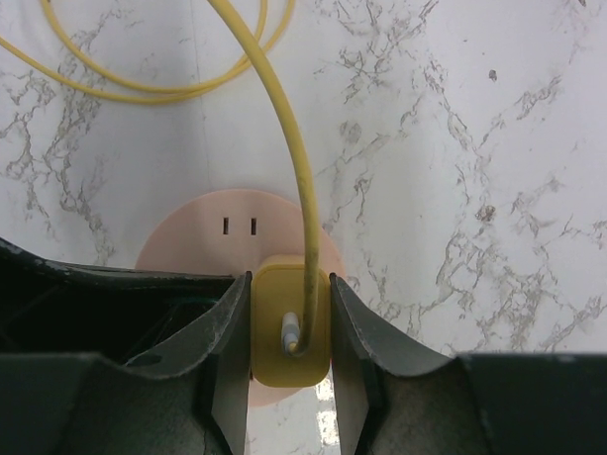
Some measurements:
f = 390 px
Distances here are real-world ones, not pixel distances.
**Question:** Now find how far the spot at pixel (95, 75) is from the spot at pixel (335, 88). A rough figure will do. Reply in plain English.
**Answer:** Best guess: 127 mm.

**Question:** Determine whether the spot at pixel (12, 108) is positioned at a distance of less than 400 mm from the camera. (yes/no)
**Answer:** yes

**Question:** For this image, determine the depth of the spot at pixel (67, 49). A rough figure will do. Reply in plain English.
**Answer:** Depth: 194 mm.

